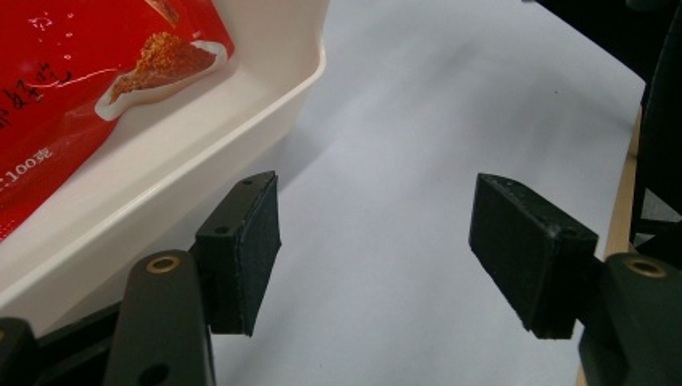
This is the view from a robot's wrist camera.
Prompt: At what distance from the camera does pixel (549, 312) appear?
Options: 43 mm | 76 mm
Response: 76 mm

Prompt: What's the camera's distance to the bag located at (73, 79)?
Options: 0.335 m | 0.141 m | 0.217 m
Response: 0.141 m

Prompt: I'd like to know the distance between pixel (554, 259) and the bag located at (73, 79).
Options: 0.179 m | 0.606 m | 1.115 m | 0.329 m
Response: 0.179 m

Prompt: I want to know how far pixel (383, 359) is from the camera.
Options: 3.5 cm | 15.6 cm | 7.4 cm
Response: 15.6 cm

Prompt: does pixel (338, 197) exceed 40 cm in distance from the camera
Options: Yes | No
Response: No

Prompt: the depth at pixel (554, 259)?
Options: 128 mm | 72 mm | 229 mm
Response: 72 mm

